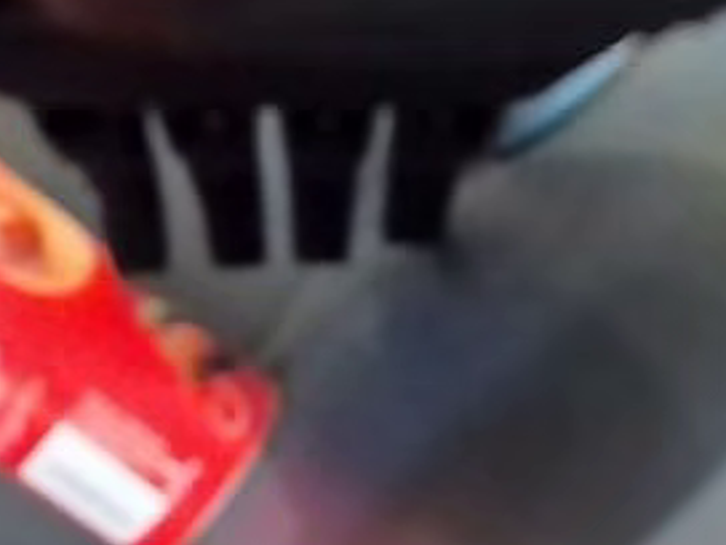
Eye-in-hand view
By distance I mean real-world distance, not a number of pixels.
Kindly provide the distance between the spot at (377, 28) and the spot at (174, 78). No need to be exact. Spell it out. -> Two centimetres.
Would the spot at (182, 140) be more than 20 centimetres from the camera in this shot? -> No.
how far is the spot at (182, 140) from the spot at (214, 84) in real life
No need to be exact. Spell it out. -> Four centimetres.
